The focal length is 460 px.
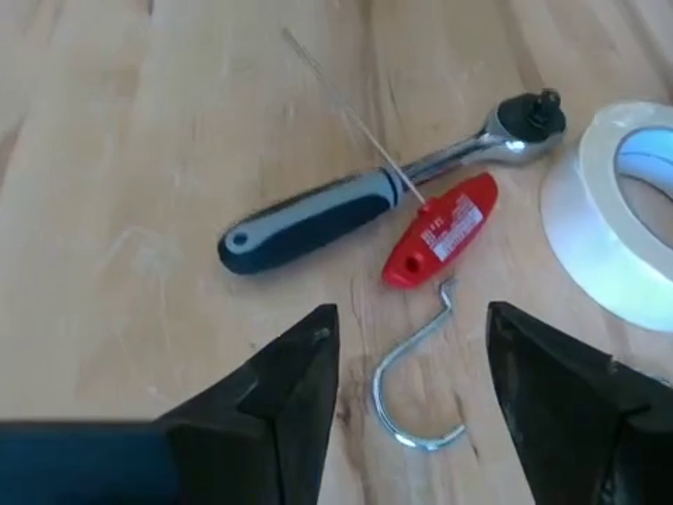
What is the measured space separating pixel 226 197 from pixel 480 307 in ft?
0.41

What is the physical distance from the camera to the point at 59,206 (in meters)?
0.20

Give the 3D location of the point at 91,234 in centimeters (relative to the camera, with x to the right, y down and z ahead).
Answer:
(-9.9, -0.7, 19.2)

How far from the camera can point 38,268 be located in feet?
0.60

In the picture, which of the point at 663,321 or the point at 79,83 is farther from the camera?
the point at 79,83

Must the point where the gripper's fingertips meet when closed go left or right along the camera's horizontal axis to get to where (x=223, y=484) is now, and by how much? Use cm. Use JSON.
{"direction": "left", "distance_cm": 2.9}

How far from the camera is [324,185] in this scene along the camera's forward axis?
0.657 ft

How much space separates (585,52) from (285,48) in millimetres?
207

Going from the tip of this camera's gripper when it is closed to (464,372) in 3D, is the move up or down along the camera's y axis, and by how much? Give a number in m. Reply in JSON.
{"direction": "down", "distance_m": 0.031}

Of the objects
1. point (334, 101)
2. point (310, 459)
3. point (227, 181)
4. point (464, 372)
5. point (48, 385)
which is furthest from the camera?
point (334, 101)

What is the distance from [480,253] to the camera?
8.41 inches

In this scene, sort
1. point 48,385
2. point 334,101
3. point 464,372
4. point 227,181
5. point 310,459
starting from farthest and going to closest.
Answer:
point 334,101, point 227,181, point 464,372, point 48,385, point 310,459

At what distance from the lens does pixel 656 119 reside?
0.22 metres

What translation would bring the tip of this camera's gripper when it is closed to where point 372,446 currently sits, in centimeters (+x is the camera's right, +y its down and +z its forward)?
(-0.5, 5.4, 6.0)

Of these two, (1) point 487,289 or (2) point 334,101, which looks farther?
(2) point 334,101

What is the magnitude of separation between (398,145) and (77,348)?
0.558 ft

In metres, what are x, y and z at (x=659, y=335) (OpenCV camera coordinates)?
(0.154, 0.040, 0.205)

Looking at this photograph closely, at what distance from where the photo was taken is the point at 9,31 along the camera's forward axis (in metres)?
0.24

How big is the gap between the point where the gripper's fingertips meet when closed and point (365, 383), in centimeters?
7.8

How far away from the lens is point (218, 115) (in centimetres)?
23.0

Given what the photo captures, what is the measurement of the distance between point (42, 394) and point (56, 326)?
0.03 meters

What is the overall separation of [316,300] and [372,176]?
60mm

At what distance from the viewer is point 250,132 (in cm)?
22.8

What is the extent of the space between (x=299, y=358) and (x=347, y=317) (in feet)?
0.38

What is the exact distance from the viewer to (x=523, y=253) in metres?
0.22

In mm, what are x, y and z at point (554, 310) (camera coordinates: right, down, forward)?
(102, 27, 205)

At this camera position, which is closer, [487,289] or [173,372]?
[173,372]
